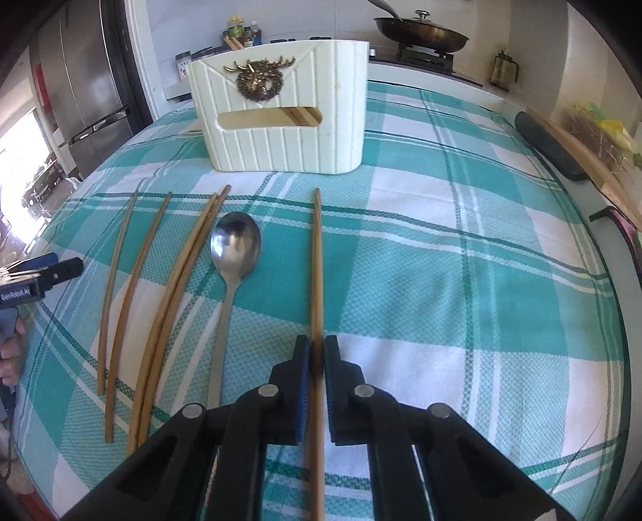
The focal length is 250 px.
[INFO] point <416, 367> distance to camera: 11.6 centimetres
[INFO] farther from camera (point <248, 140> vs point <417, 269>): point <248, 140>
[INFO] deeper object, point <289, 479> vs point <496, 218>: point <496, 218>
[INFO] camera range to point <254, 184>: 20.7 centimetres
